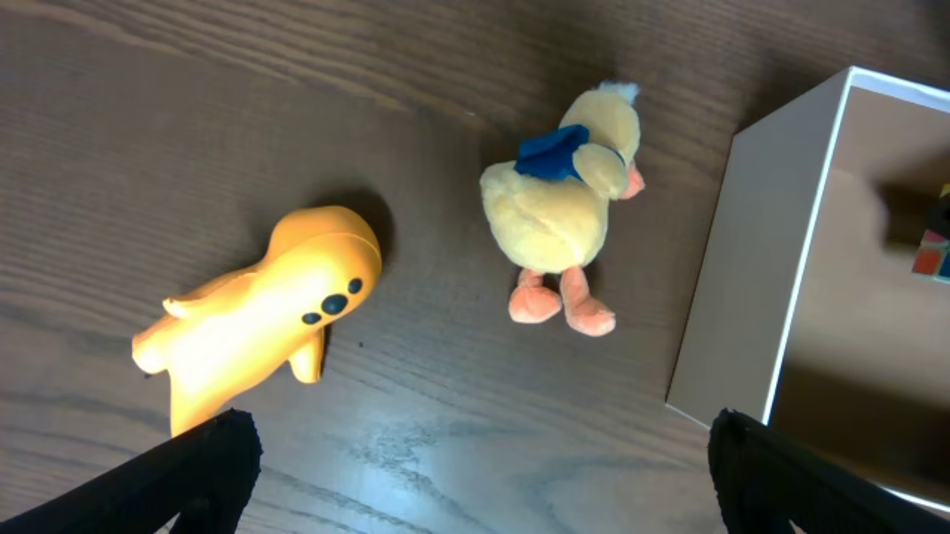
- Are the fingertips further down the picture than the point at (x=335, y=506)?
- Nope.
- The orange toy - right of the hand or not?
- nope
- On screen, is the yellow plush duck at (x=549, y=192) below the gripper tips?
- Nope.
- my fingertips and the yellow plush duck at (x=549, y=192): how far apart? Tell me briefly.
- My estimate: 18.1 centimeters.
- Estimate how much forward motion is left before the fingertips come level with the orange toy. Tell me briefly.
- The orange toy is 13.6 centimeters ahead.
